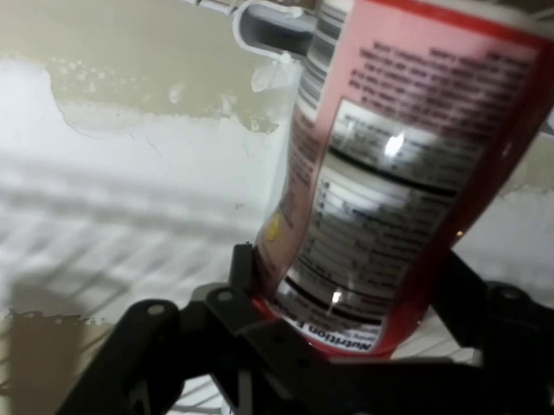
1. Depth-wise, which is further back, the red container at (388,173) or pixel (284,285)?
pixel (284,285)
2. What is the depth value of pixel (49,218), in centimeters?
35.1 cm
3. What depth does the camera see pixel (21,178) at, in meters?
0.340 m
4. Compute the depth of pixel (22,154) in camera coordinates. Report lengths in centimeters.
33.6 cm
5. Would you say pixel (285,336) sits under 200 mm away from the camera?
yes
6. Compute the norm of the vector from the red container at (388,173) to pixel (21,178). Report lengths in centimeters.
33.4 cm
